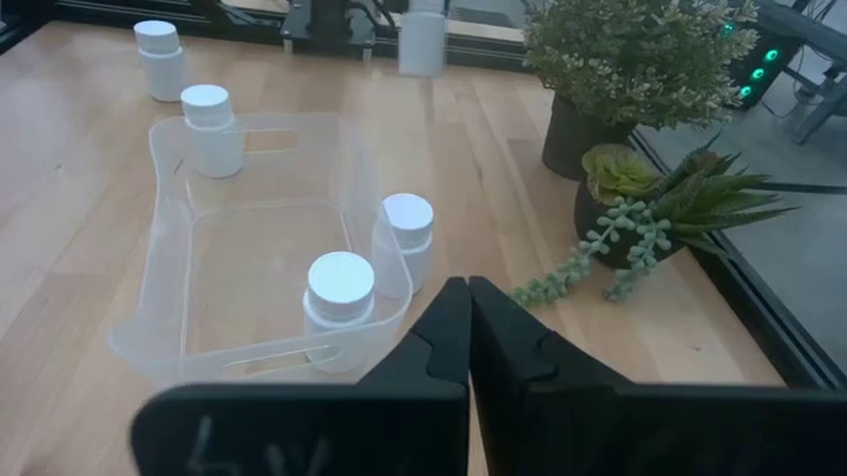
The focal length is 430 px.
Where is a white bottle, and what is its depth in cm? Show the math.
Position in the image: (160, 50)
Endpoints: (143, 65), (183, 55)
Span in the image = sqrt((183 - 143)**2 + (65 - 55)**2) = 41 px
Physical span ~ 3.9 cm
Depth = focal length * physical span / span in the image = 430 * 3.9 / 41 = 40.9 cm
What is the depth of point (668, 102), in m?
0.34
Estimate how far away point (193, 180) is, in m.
0.38
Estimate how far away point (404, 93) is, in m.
0.55
